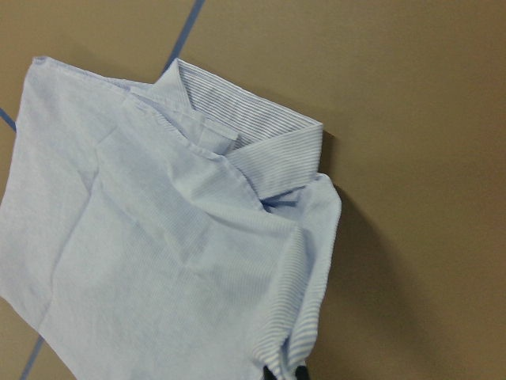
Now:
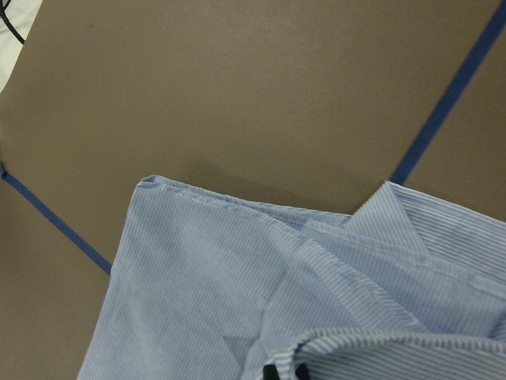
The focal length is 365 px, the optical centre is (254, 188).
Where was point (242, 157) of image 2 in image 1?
[96, 40]
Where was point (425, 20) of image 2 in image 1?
out of view
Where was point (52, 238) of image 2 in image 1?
out of view
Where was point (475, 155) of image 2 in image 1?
[227, 38]
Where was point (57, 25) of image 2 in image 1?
out of view
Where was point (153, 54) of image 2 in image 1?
out of view
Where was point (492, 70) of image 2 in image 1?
out of view
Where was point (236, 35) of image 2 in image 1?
out of view
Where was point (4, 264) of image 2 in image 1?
out of view
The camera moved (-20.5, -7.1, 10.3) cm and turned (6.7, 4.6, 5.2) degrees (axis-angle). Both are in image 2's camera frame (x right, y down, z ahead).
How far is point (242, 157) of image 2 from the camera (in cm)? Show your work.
Same point in image 1: (96, 40)
Lens distortion: small
With the camera's turn undone = (96, 40) rotated by (-6.7, -4.6, -5.2) degrees = (56, 99)
Parallax in x = 56 - 242 = -186 px
Pixels from centre = 56 - 254 = -198 px
Depth = (focal length × move right - pixels from centre × move ahead) / parallax = (365 × (-20.5) - (-198) × 10.3) / (-186) = (-7482.5 - (-2039.4)) / (-186) = -5443.1 / (-186) = 29.3 cm
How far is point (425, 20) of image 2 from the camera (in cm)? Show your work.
Same point in image 1: out of view, so can't triangulate
Depth by eye ≈ 25.3 cm
